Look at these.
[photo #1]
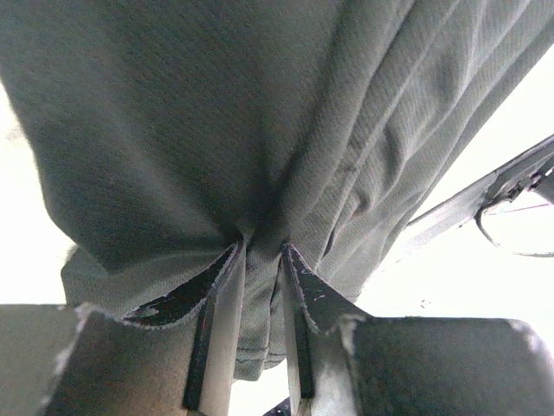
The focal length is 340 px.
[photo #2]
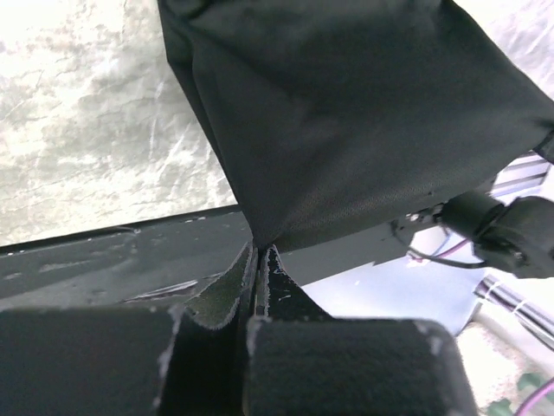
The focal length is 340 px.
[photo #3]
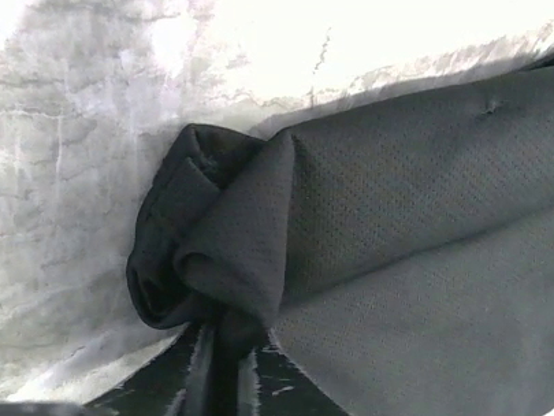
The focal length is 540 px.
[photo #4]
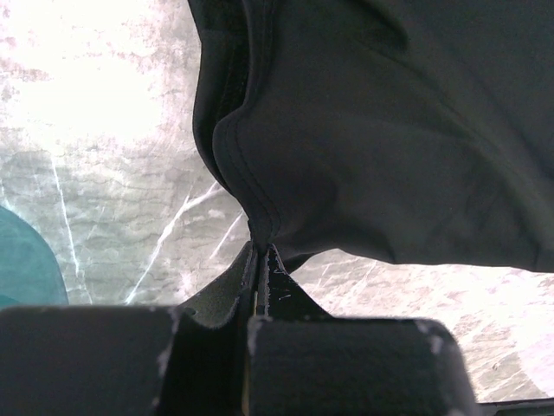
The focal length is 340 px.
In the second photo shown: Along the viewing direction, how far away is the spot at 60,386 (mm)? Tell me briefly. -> Maybe 29 millimetres.
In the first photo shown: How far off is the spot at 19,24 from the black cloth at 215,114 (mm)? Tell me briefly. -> About 48 millimetres, straight-line.
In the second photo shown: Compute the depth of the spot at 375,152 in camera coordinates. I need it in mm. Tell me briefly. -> 192 millimetres.
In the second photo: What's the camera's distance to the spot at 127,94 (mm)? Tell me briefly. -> Somewhere near 214 millimetres.
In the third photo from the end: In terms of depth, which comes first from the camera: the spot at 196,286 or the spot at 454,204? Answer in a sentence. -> The spot at 196,286 is the nearer one.
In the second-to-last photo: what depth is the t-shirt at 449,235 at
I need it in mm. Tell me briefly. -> Roughly 157 millimetres from the viewpoint.
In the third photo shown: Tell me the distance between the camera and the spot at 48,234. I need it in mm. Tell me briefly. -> Depth: 110 millimetres.
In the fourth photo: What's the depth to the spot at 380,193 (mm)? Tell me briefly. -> Maybe 200 millimetres.
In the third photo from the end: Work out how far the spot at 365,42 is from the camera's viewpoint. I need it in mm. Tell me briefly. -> 243 millimetres from the camera.
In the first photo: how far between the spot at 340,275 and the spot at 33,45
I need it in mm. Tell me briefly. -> Around 234 millimetres, point to point.
